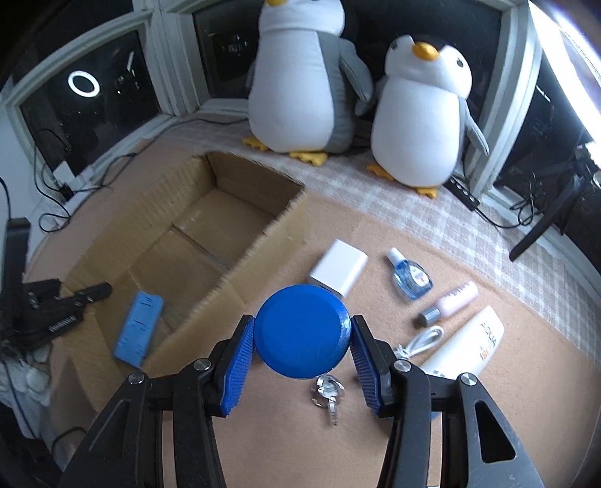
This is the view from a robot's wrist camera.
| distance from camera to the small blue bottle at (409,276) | 0.199 metres |
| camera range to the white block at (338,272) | 0.197 metres |
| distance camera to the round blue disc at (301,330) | 0.101 metres |
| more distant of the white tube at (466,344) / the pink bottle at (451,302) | the pink bottle |
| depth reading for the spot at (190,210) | 0.269 metres |
